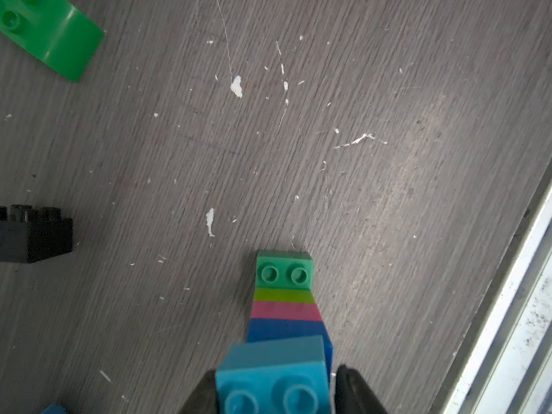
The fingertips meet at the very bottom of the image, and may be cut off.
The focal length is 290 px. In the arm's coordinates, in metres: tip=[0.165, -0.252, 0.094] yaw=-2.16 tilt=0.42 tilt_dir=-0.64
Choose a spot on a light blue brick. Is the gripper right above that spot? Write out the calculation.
Light blue brick: pixel (277, 413)
Where the gripper would land: (276, 387)
Gap right in the picture ~ -0.001 m
Gap up in the picture ~ 0.005 m, ignoring height (the point only appears below the landing spot because of the viewpoint)
Picture right, in the arm's axes = (cos(yaw), sin(yaw)) = (cos(-2.16), sin(-2.16)) = (-0.556, -0.831)
Picture up, in the arm's axes = (-sin(yaw), cos(yaw)) = (0.831, -0.556)
Move = gap right * picture right + gap up * picture up = -0.001 * (-0.556, -0.831) + 0.005 * (0.831, -0.556) = (0.005, -0.002) m
Target = tip + move = (0.165, -0.252) + (0.005, -0.002) = (0.170, -0.254) m
Distance to move = sqrt(0.005**2 + (-0.002)**2) = 0.005 m
Lined up (within 0.02 m)? 0.005 < 0.02, so yes
